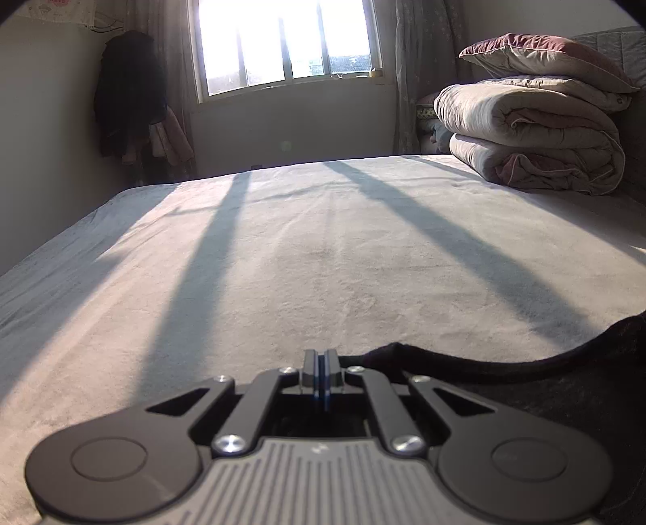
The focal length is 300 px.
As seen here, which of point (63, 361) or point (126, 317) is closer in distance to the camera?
point (63, 361)

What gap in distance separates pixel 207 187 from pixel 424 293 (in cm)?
91.8

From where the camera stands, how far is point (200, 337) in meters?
0.258

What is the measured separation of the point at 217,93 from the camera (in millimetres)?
1927

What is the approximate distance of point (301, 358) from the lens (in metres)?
0.224

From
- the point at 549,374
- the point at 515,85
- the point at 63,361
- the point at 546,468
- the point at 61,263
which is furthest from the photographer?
the point at 515,85

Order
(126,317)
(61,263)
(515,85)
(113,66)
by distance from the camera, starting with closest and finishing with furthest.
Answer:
(126,317), (61,263), (515,85), (113,66)

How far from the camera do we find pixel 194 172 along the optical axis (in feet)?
6.798

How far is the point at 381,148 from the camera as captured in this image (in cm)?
201.4

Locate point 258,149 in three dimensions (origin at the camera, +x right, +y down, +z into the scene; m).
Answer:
(-0.445, -0.996, 2.043)

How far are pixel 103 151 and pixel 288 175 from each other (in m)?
1.669

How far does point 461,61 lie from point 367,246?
2.157 metres

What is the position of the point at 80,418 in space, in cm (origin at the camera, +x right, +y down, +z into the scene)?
(-19.4, 10.9, 17.0)

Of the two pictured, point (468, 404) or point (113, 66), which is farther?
point (113, 66)

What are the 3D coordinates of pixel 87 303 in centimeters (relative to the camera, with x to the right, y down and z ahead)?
(-33.0, 2.7, 33.8)

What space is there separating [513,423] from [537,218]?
51.1 cm

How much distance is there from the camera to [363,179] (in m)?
0.739

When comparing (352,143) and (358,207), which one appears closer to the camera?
(358,207)

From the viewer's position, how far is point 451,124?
858mm

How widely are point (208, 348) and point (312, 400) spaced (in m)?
0.171

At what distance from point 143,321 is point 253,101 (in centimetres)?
212.0

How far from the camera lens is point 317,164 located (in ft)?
3.502

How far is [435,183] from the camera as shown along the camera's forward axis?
2.136 feet
